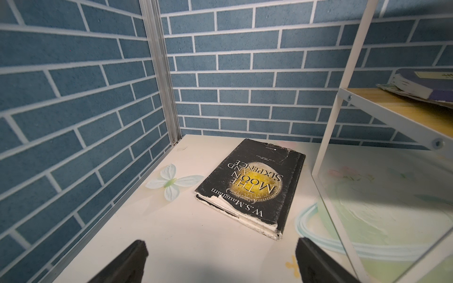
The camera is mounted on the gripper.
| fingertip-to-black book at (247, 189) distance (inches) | 8 |
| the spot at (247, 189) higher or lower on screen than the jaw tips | higher |
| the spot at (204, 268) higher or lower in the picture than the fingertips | lower |
